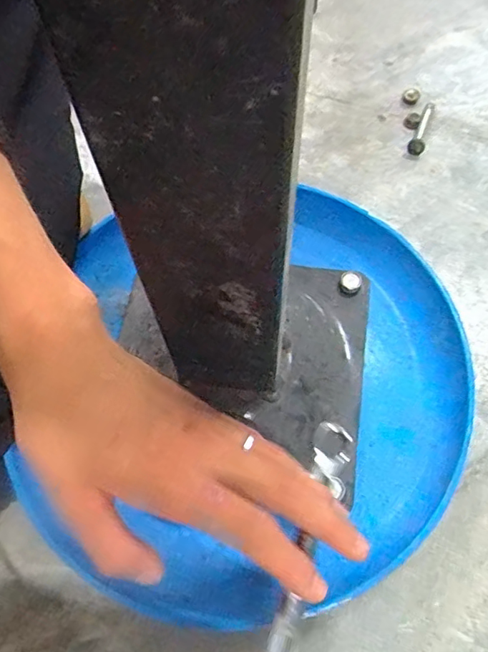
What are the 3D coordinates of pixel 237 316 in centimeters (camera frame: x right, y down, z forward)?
(-0.3, -0.4, 22.9)

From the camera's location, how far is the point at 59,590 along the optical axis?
303 millimetres

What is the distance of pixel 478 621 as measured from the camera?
0.293 m

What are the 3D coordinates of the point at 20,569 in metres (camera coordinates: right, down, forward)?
(-0.133, 0.145, 0.309)

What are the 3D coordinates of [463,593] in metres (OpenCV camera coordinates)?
(0.127, 0.154, 0.299)

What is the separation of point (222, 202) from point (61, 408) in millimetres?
113

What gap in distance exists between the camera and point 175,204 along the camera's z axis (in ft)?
0.540

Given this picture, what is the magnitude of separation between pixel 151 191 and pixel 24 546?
0.835 feet

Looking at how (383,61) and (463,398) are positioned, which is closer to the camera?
(463,398)

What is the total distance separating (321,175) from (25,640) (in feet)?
1.283

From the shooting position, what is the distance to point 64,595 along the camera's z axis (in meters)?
0.302

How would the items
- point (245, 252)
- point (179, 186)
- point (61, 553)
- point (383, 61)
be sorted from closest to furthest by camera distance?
point (179, 186)
point (245, 252)
point (61, 553)
point (383, 61)

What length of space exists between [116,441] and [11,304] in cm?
7.6

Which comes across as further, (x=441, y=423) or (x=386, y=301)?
(x=386, y=301)

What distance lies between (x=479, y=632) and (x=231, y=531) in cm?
18.3

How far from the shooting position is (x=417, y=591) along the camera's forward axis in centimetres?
30.0

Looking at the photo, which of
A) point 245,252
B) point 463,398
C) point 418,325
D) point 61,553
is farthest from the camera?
point 418,325

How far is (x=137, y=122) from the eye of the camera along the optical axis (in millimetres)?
137

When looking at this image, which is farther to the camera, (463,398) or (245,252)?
(463,398)

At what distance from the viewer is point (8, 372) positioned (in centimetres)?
22.2

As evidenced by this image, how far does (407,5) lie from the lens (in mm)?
557

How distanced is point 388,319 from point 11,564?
289mm

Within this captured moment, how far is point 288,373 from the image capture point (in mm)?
321
